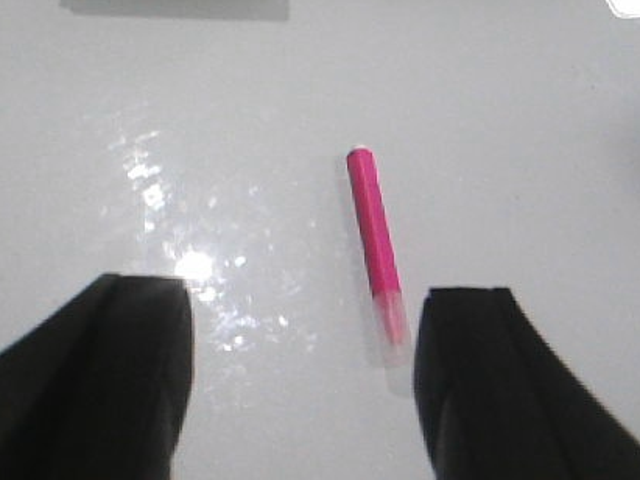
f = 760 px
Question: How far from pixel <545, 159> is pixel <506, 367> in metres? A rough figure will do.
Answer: 0.38

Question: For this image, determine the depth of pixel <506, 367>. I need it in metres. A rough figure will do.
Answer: 0.10

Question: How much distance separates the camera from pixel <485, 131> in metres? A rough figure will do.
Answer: 0.46

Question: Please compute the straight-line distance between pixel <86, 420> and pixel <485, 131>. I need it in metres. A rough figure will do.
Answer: 0.40

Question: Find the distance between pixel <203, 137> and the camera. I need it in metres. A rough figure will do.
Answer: 0.46

